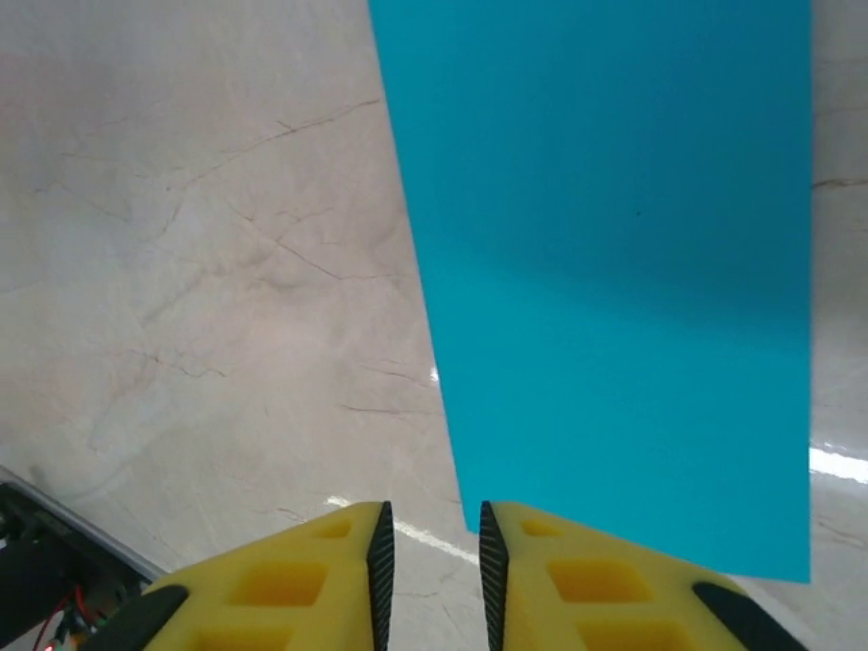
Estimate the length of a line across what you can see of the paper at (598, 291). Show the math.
True size ≈ 9.8 cm
Edge pixels: (423, 291), (809, 291)
Size in pixels = 809 - 423 = 386 px
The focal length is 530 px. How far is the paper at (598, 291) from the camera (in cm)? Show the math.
Depth = focal length * true size / size in pixels = 530 * 9.8 / 386 = 13.5 cm
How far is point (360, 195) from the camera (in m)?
0.17
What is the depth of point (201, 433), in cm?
26.1
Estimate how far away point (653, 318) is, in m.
0.13
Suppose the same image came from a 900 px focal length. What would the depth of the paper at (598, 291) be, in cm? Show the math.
Depth = focal length * true size / size in pixels = 900 * 9.8 / 386 = 22.8 cm
